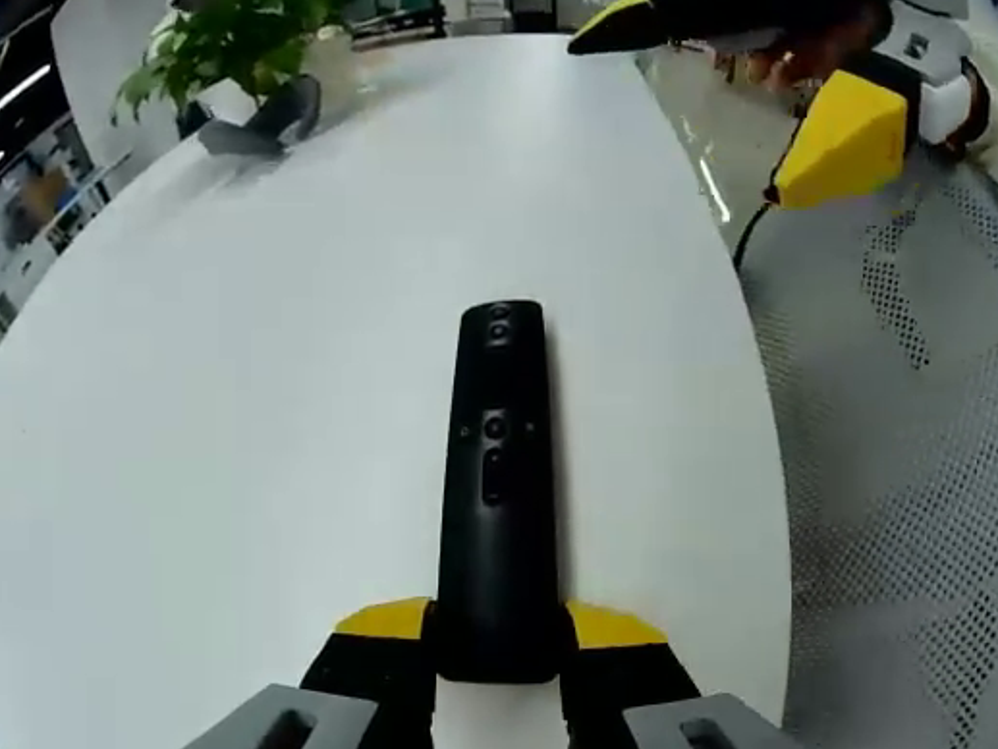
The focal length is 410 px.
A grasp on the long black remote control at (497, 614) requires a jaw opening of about 35 mm.
